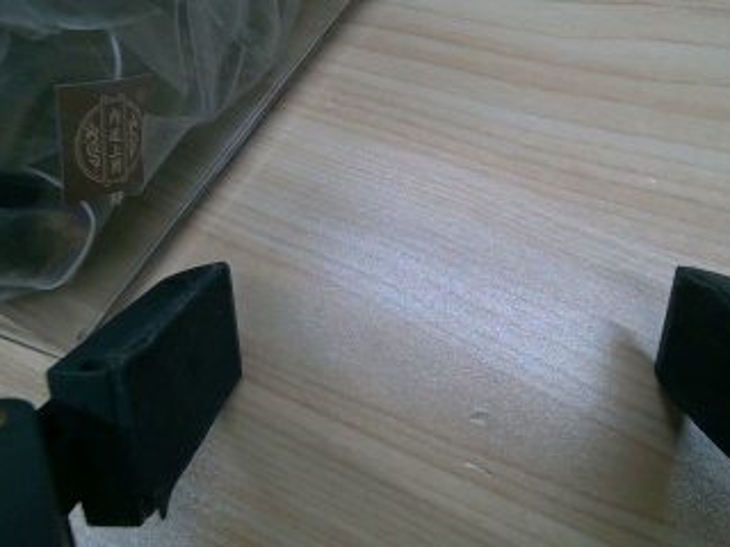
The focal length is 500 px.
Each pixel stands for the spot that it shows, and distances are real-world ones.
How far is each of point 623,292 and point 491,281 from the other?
1.11 inches

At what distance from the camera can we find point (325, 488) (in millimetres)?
91

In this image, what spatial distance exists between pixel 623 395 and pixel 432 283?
0.145 feet

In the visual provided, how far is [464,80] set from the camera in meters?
0.13

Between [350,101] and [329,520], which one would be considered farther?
[350,101]

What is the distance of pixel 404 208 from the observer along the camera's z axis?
0.12 m

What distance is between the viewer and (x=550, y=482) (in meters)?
0.09

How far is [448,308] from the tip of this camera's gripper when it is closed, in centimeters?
0.7

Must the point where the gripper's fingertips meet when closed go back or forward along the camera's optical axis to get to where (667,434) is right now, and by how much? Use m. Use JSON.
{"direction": "back", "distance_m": 0.022}

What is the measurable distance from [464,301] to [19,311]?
0.308 feet

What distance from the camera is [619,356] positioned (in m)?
0.10

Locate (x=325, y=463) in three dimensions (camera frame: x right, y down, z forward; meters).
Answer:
(-0.007, 0.035, 0.093)

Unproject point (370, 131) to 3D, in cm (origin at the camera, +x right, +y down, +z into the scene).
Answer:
(0.2, -3.6, 12.6)

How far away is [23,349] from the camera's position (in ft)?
0.36

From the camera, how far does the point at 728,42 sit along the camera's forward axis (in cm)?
12.9

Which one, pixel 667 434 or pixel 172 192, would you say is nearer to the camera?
pixel 667 434

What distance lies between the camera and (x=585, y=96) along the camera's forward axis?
125 millimetres

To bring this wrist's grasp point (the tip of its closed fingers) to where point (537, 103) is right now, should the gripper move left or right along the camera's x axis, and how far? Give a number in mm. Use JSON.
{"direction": "right", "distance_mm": 27}

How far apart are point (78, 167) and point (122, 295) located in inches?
1.39

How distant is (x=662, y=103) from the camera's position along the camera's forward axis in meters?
0.12

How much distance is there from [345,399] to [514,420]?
0.108 feet

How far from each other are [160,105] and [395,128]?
55 millimetres

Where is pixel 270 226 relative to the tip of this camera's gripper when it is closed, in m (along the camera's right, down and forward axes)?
(-0.040, -0.017, 0.005)

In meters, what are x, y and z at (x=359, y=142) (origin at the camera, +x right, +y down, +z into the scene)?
(-0.001, -0.033, 0.125)

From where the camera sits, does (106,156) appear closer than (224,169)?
Yes
